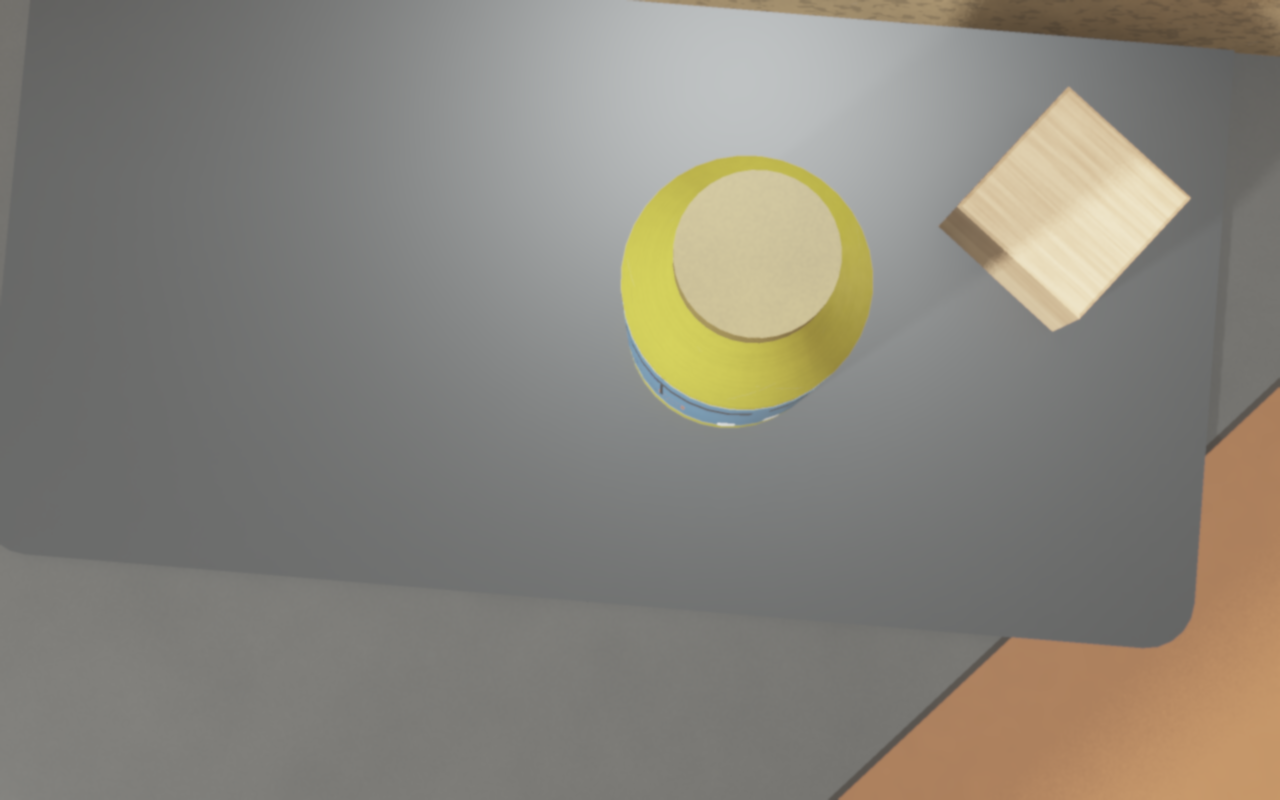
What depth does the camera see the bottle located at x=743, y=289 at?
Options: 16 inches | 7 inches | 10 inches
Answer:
16 inches
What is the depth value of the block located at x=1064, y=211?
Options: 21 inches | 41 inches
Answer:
21 inches
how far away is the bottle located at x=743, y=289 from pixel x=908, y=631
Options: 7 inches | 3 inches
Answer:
7 inches
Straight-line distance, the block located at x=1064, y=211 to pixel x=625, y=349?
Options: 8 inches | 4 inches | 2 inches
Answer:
4 inches
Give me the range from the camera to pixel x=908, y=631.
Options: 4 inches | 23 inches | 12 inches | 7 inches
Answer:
23 inches
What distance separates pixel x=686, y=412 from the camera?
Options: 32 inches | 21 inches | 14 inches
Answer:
21 inches
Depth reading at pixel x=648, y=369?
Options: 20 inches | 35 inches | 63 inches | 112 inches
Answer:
20 inches
